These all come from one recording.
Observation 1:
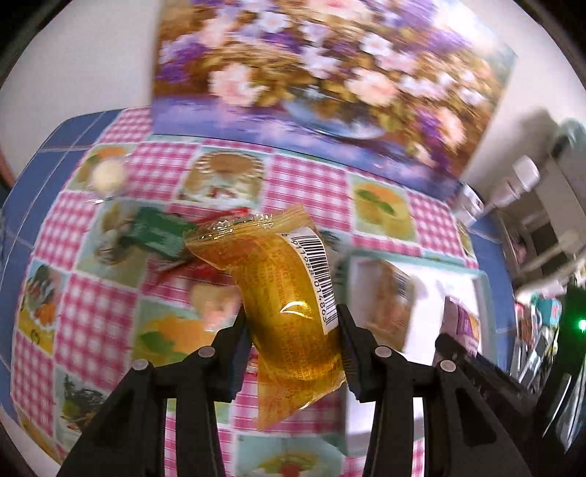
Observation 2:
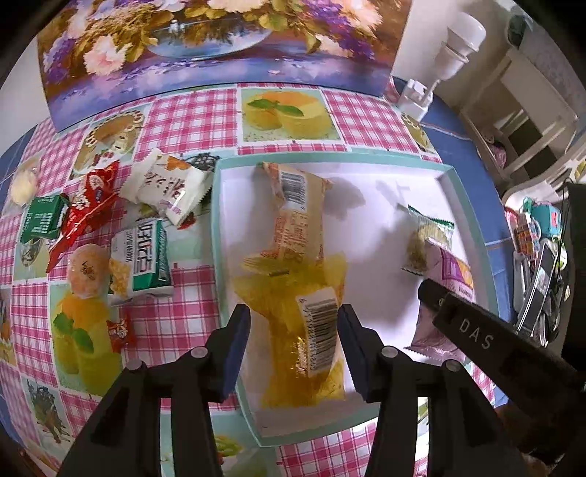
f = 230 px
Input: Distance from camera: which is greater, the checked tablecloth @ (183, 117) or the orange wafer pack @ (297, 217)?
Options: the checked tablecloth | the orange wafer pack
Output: the checked tablecloth
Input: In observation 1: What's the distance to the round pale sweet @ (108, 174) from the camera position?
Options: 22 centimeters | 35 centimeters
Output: 22 centimeters
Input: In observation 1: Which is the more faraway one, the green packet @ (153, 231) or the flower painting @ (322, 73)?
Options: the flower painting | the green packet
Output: the flower painting
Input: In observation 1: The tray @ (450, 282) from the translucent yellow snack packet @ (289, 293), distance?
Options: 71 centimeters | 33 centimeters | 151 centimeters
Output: 33 centimeters
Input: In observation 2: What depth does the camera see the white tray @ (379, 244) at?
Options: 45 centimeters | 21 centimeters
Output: 21 centimeters
